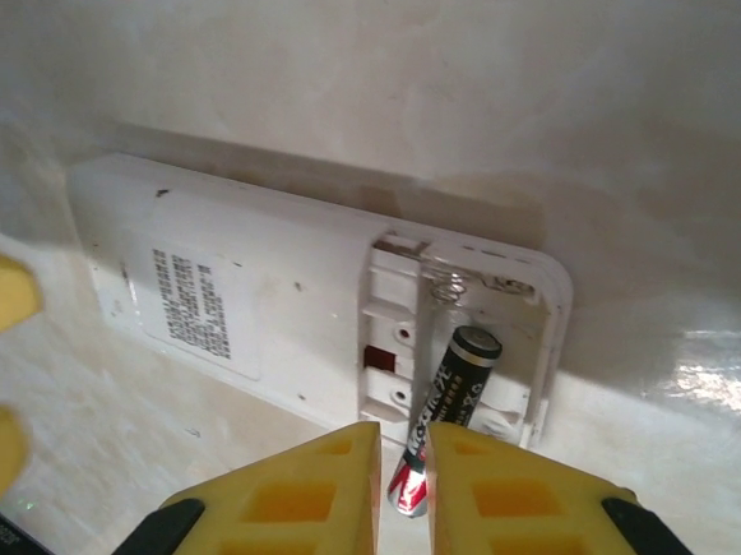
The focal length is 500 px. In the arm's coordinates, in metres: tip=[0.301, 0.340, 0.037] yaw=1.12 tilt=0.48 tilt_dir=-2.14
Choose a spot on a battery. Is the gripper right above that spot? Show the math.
Battery: pixel (452, 392)
Spot straight below the gripper: (430, 409)
Gap right in the image ≈ 0.005 m
Gap up in the image ≈ 0.006 m
Image right, in the arm's axes = (cos(yaw), sin(yaw)) = (cos(1.12), sin(1.12)) = (0.436, 0.900)
Image up, in the arm's axes = (-sin(yaw), cos(yaw)) = (-0.900, 0.436)
Move = gap right × image right + gap up × image up = 0.005 × (0.436, 0.900) + 0.006 × (-0.900, 0.436) = (-0.003, 0.007) m
Goal = tip + move = (0.301, 0.340) + (-0.003, 0.007) = (0.298, 0.347) m
Length of the move = √((-0.003)² + 0.007²) = 0.008 m
Lined up (within 0.02 m)? 0.008 < 0.02, so yes
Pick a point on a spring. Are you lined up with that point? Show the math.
Spring: pixel (441, 282)
Spot straight below the gripper: (430, 409)
Gap right in the image ≈ 0.002 m
Gap up in the image ≈ 0.029 m
Image right, in the arm's axes = (cos(yaw), sin(yaw)) = (cos(1.12), sin(1.12)) = (0.436, 0.900)
Image up, in the arm's axes = (-sin(yaw), cos(yaw)) = (-0.900, 0.436)
Move = gap right × image right + gap up × image up = 0.002 × (0.436, 0.900) + 0.029 × (-0.900, 0.436) = (-0.025, 0.014) m
Goal = tip + move = (0.301, 0.340) + (-0.025, 0.014) = (0.276, 0.354) m
Length of the move = √((-0.025)² + 0.014²) = 0.029 m
Lined up (within 0.02 m)? 0.029 ≥ 0.02, so no
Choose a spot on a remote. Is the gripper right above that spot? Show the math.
Remote: pixel (236, 291)
Spot straight below the gripper: (430, 409)
Gap right in the image ≈ -0.045 m
Gap up in the image ≈ 0.019 m
Image right, in the arm's axes = (cos(yaw), sin(yaw)) = (cos(1.12), sin(1.12)) = (0.436, 0.900)
Image up, in the arm's axes = (-sin(yaw), cos(yaw)) = (-0.900, 0.436)
Move = gap right × image right + gap up × image up = -0.045 × (0.436, 0.900) + 0.019 × (-0.900, 0.436) = (-0.037, -0.032) m
Goal = tip + move = (0.301, 0.340) + (-0.037, -0.032) = (0.264, 0.308) m
Length of the move = √((-0.037)² + (-0.032)²) = 0.049 m
Lined up (within 0.02 m)? 0.049 ≥ 0.02, so no
